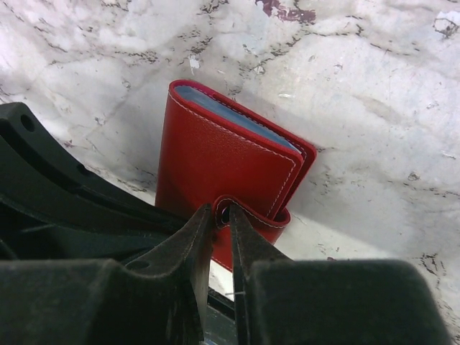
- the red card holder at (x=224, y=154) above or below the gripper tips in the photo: above
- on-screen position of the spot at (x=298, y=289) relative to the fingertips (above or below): below
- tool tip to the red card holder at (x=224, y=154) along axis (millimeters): 11
